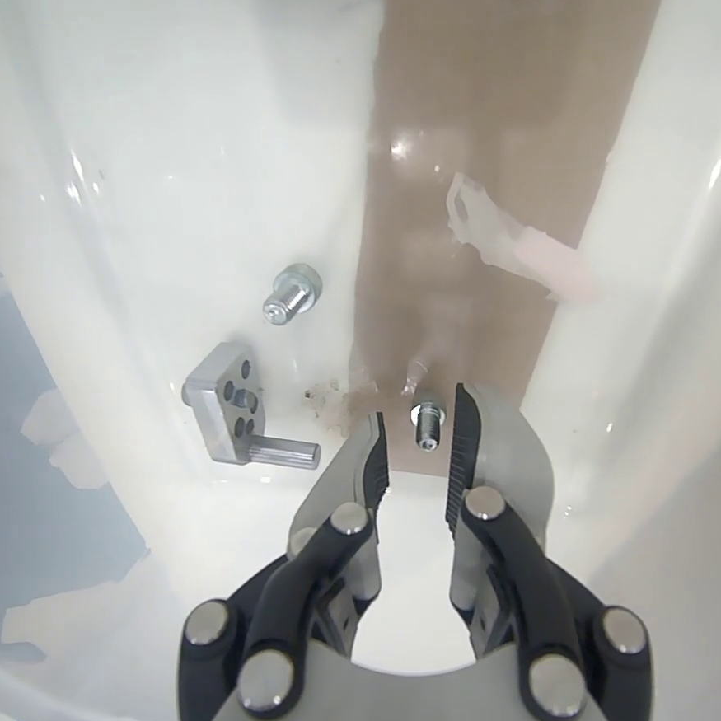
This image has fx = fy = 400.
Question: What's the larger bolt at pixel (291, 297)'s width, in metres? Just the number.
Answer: 0.013

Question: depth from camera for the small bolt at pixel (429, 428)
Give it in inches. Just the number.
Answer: 5.3

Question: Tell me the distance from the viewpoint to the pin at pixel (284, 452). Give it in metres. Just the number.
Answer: 0.143

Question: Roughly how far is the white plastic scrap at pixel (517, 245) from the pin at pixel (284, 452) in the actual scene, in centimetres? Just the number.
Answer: 10.2

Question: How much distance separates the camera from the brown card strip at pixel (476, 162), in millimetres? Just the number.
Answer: 95

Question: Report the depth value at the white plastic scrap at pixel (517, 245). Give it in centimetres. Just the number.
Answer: 10.7

